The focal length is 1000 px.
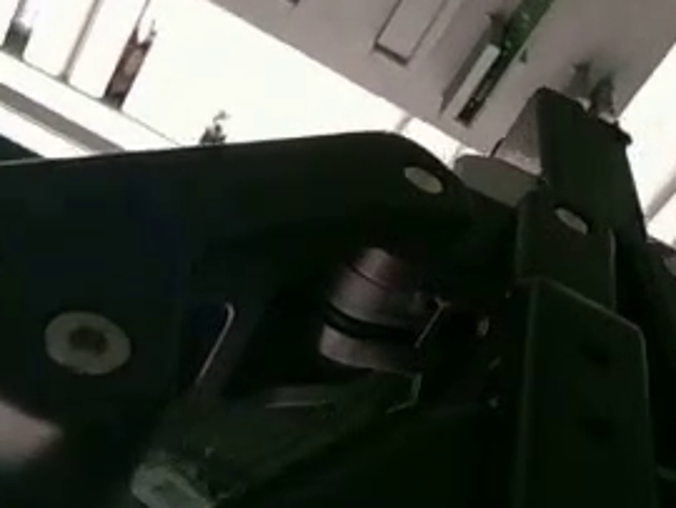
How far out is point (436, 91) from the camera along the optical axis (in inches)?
14.14

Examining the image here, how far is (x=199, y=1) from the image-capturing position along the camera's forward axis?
367 millimetres

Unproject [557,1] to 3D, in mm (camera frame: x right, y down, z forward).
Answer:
(75, -87, 332)

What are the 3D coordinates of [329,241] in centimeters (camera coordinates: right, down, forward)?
(-0.1, -0.1, 10.8)

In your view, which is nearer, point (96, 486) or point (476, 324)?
point (96, 486)

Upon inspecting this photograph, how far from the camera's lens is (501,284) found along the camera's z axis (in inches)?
4.59

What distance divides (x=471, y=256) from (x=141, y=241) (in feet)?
0.137

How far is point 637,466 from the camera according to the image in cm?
8.2

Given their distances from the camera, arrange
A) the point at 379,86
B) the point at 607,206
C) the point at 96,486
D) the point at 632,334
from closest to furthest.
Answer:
the point at 96,486 → the point at 632,334 → the point at 607,206 → the point at 379,86

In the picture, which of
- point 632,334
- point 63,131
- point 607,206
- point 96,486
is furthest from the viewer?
point 63,131

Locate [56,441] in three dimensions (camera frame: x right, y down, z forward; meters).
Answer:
(-0.019, 0.013, 0.074)

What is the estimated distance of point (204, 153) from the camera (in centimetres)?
10.6

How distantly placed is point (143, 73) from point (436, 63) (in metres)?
0.114

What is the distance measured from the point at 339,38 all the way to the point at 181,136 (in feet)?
0.274

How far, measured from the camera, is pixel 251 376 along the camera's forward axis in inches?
4.35

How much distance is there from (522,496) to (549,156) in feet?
0.261

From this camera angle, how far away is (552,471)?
0.252ft

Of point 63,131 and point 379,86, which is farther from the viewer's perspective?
point 63,131

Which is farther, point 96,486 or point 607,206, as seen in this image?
point 607,206

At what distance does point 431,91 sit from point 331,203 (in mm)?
260

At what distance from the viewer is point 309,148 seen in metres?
0.114

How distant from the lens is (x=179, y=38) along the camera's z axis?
0.378m

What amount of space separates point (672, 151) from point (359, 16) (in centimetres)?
12.8
